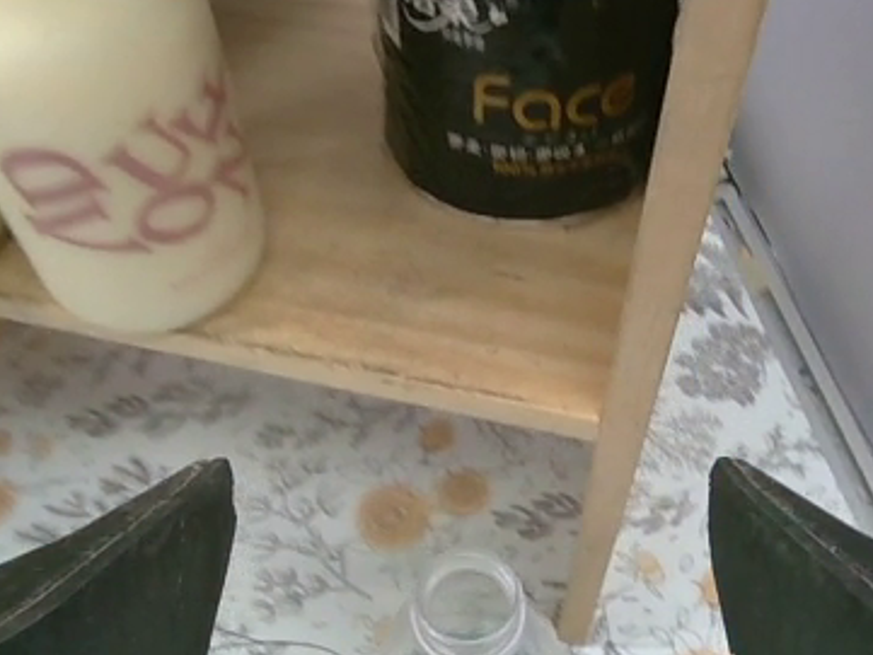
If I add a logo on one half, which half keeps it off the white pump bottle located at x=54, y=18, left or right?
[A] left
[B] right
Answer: B
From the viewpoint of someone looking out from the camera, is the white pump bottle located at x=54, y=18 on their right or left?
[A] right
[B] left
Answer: B
